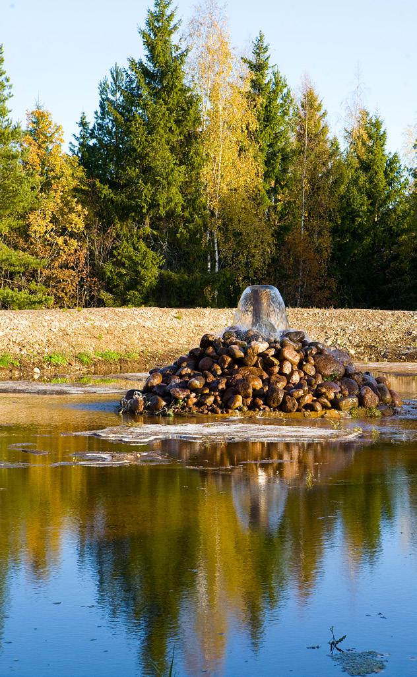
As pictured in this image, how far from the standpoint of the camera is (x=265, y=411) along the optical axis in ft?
51.0

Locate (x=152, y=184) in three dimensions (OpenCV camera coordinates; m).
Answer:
(-2.48, -6.84, 39.69)

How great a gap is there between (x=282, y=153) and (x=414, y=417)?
35.8 metres

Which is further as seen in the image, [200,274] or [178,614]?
[200,274]

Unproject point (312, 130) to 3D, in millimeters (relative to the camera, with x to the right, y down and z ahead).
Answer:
(5734, -11505, 49250)

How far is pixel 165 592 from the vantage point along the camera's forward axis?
578 centimetres

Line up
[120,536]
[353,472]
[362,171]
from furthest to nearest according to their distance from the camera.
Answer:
1. [362,171]
2. [353,472]
3. [120,536]

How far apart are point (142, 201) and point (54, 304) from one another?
771 centimetres

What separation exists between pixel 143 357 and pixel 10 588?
21596mm

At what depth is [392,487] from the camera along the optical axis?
9266 mm

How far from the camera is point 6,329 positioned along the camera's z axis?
26031 mm

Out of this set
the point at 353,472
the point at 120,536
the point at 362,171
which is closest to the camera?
the point at 120,536

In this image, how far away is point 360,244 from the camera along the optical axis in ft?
156

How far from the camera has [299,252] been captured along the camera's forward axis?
151 ft

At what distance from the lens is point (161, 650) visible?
4.82 m

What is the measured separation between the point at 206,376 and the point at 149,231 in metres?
25.0

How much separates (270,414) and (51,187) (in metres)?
32.5

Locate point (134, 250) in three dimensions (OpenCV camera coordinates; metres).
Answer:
(-3.33, -3.93, 40.00)

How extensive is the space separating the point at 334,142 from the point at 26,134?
20128mm

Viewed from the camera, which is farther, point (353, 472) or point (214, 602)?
point (353, 472)

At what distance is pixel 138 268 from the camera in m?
39.7

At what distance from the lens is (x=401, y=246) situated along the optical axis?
1848 inches
